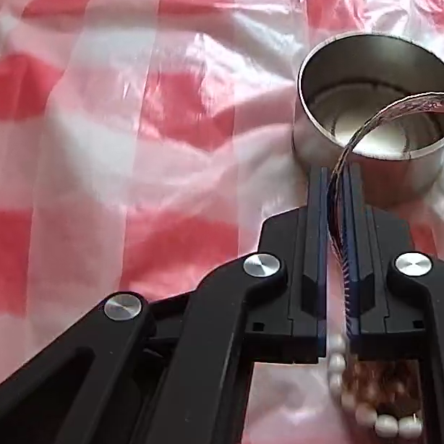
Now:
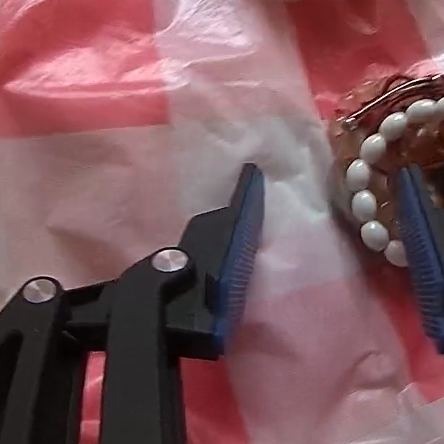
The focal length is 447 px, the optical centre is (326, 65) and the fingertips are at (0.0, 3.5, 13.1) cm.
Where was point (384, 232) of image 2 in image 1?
[374, 415]
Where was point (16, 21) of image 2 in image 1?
[139, 244]
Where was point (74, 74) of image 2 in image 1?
[180, 286]
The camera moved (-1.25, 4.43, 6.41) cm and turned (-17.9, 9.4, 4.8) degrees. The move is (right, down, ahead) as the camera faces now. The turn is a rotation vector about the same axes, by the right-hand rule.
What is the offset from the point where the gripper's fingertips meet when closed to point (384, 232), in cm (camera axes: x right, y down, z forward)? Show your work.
Match in image 1: (374, 415)
Lens distortion: too large to triangulate
Estimated depth ≈ 12.6 cm
Right of the camera ≈ 1.7 cm
Down from the camera ≈ 5.0 cm
Offset = (right, down, depth) - fingertips = (1.7, 5.0, 12.6) - (0.0, 3.5, 13.1) = (1.7, 1.5, -0.5) cm
Between the fingers? maybe
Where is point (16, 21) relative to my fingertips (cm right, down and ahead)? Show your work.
Match in image 1: (139, 244)
Lens distortion: too large to triangulate
Estimated depth ≈ 11.7 cm
Right of the camera ≈ -9.9 cm
Down from the camera ≈ -1.4 cm
Offset = (right, down, depth) - fingertips = (-9.9, -1.4, 11.7) - (0.0, 3.5, 13.1) = (-9.9, -4.9, -1.4) cm
Between the fingers? no
